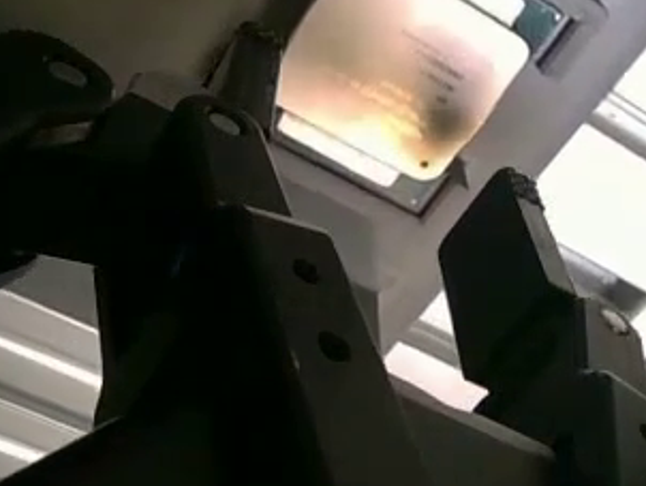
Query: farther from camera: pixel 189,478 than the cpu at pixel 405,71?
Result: No.
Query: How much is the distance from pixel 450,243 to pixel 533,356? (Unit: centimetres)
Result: 3.7 centimeters.
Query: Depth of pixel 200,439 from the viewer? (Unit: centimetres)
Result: 7.7 centimeters.
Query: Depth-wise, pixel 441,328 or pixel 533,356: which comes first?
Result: Pixel 533,356.
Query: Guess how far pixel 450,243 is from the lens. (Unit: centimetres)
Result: 15.7 centimeters.
